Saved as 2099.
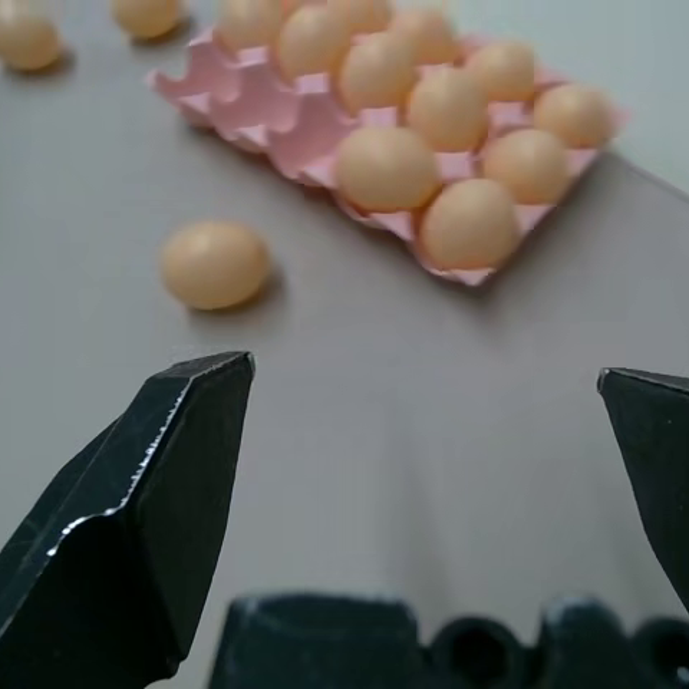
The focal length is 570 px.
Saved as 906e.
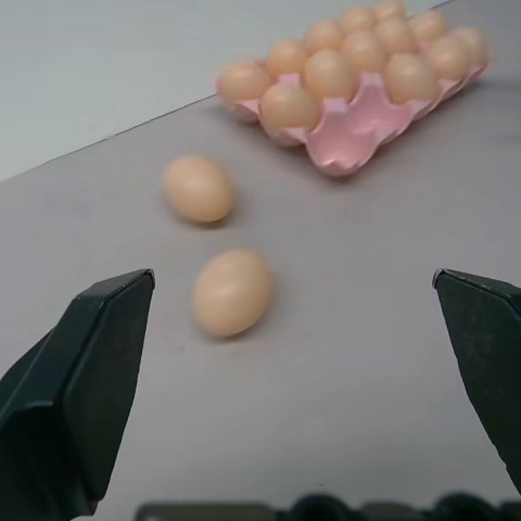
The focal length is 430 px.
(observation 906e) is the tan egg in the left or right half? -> right
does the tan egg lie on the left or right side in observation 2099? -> right
